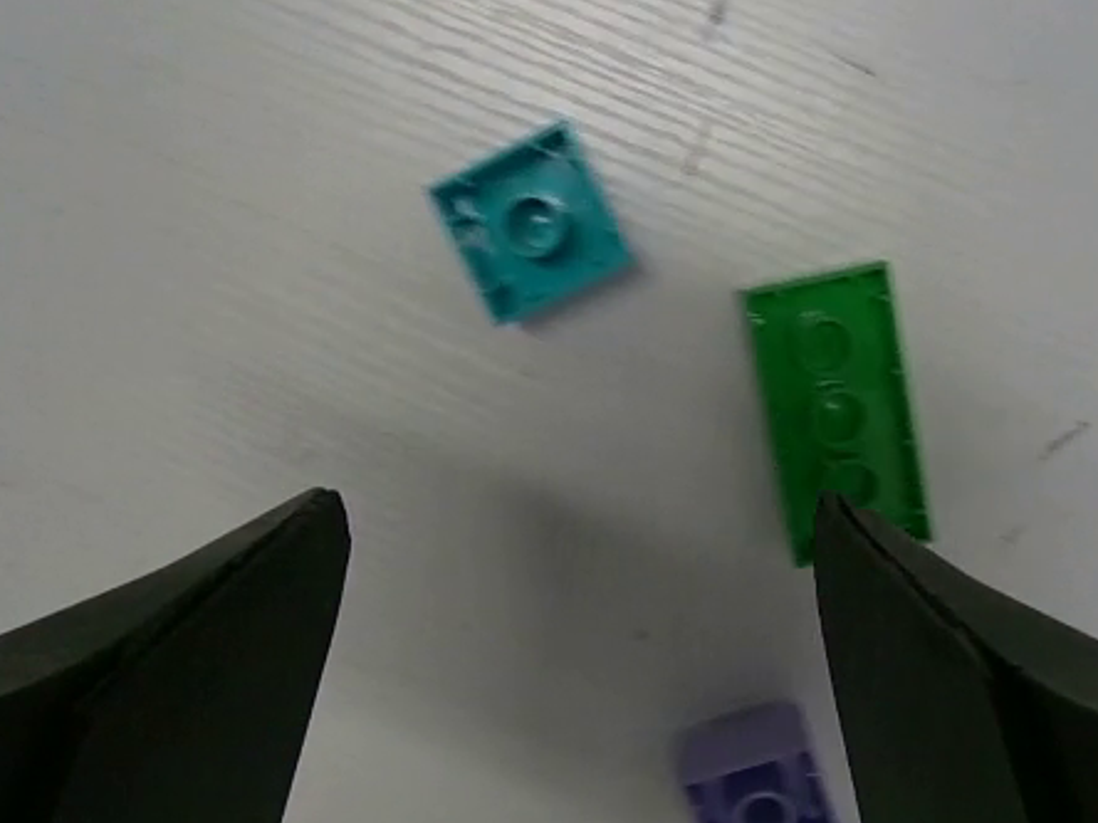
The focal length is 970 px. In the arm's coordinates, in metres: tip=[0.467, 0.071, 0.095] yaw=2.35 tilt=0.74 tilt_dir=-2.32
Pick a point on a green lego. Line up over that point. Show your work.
Green lego: pixel (824, 329)
Going straight down, the gripper lands at: (604, 427)
Offset right in the picture ≈ 0.048 m
Offset up in the picture ≈ 0.024 m
Picture right, in the arm's axes = (cos(yaw), sin(yaw)) = (cos(2.35), sin(2.35)) = (-0.703, 0.711)
Picture up, in the arm's axes = (-sin(yaw), cos(yaw)) = (-0.711, -0.703)
Move = offset right * picture right + offset up * picture up = 0.048 * (-0.703, 0.711) + 0.024 * (-0.711, -0.703) = (-0.051, 0.017) m
New position = tip + move = (0.467, 0.071) + (-0.051, 0.017) = (0.416, 0.088) m
Distance to move = sqrt((-0.051)^2 + 0.017^2) = 0.054 m
Lined up already (within 0.02 m)? 0.054 >= 0.02, so no
